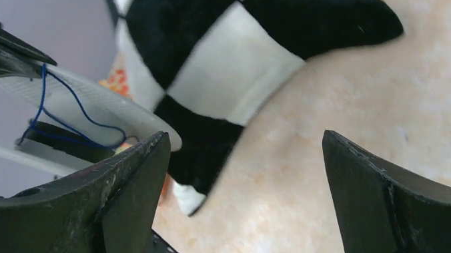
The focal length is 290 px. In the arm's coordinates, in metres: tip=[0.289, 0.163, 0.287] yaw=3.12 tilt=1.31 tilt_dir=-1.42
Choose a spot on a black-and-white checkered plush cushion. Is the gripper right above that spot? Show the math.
Black-and-white checkered plush cushion: pixel (225, 13)
Spot straight below the gripper: (365, 181)
Gap right in the picture: about -0.097 m
Gap up in the picture: about 0.182 m
Picture right, in the arm's axes = (cos(yaw), sin(yaw)) = (cos(3.12), sin(3.12)) = (-1.000, 0.022)
Picture up, in the arm's axes = (-sin(yaw), cos(yaw)) = (-0.022, -1.000)
Move = gap right * picture right + gap up * picture up = -0.097 * (-1.000, 0.022) + 0.182 * (-0.022, -1.000) = (0.093, -0.184) m
Target = tip + move = (0.289, 0.163) + (0.093, -0.184) = (0.382, -0.021) m
Length of the move = sqrt(0.093^2 + (-0.184)^2) = 0.206 m
Lined up (within 0.02 m)? 0.206 >= 0.02, so no
